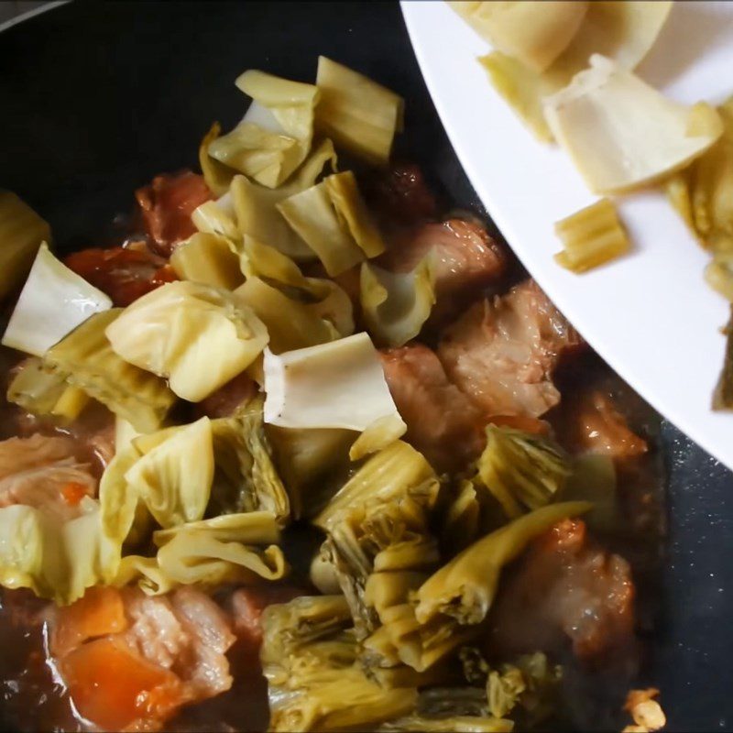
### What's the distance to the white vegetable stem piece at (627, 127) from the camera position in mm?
374 mm or so.

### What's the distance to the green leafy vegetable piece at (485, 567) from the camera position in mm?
384 mm or so.

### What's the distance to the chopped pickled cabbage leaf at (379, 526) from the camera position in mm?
391 mm or so.

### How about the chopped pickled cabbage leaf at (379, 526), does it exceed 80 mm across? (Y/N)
N

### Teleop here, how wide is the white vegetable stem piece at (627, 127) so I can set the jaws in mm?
It's about 31 mm across.

